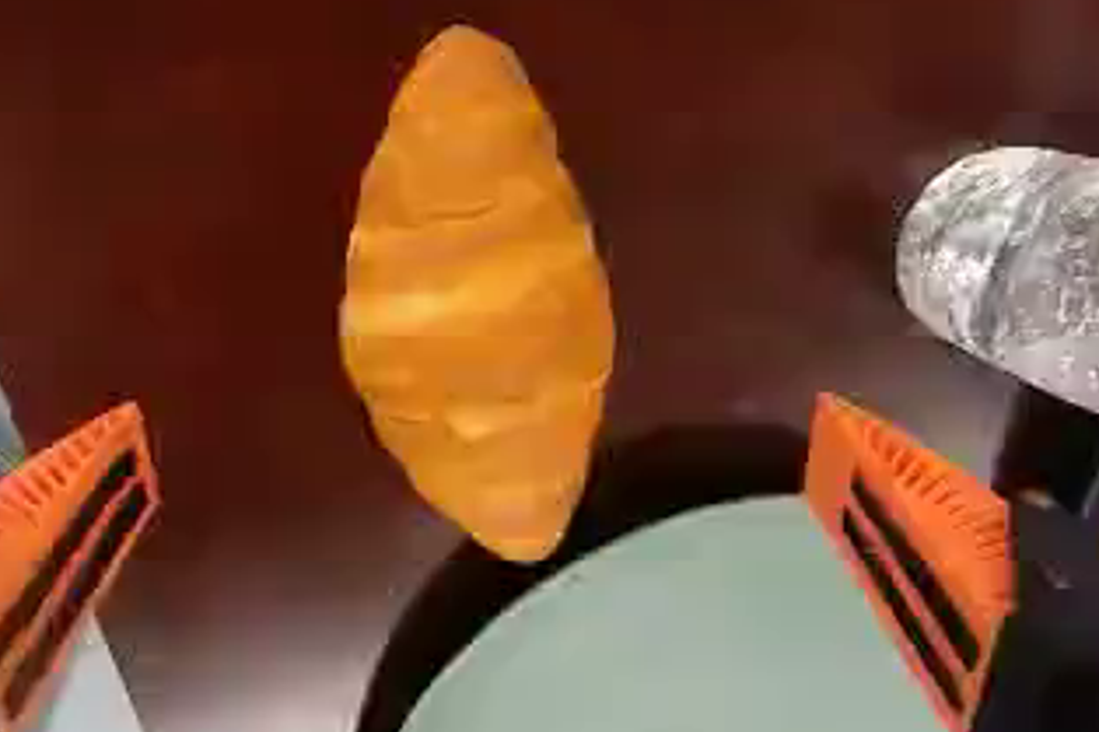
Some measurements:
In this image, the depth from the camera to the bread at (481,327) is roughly 19.4 centimetres.
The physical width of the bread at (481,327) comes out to 6.4 centimetres.
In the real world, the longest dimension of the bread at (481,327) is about 13.0 centimetres.
